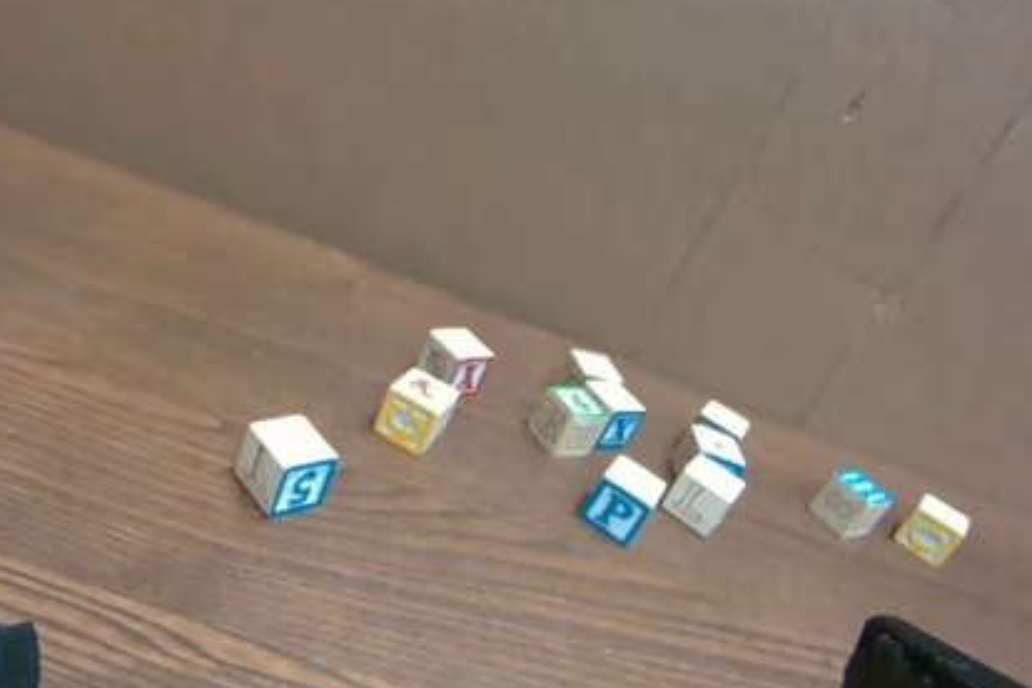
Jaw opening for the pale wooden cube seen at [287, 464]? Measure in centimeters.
4.0 centimeters

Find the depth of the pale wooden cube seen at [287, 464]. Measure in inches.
13.4 inches

